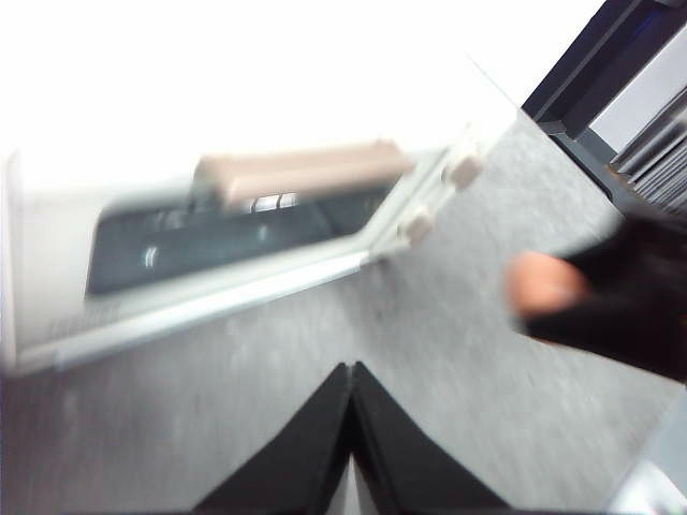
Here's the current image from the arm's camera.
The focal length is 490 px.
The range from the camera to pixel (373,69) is 33 centimetres.
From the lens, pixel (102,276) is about 27 centimetres away.
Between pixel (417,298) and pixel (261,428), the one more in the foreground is pixel (261,428).
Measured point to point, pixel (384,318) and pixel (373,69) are 24 centimetres apart.
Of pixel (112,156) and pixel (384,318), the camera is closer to pixel (112,156).
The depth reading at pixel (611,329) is 22 centimetres.
